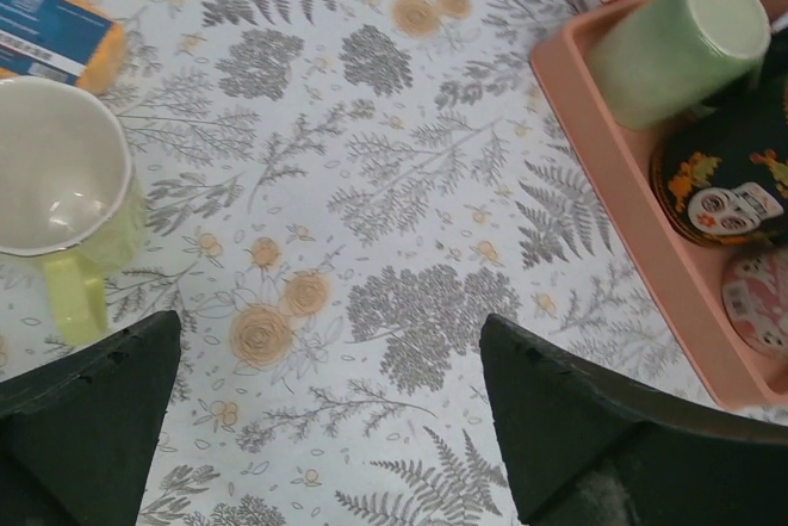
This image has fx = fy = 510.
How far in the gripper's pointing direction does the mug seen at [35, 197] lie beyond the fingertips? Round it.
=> Roughly 0.14 metres ahead of the tips.
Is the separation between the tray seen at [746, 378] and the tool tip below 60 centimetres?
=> yes
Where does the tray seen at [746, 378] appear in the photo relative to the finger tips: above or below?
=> The tray seen at [746, 378] appears below the finger tips in the photo.
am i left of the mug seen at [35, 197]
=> no
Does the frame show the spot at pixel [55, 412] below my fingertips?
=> Yes.
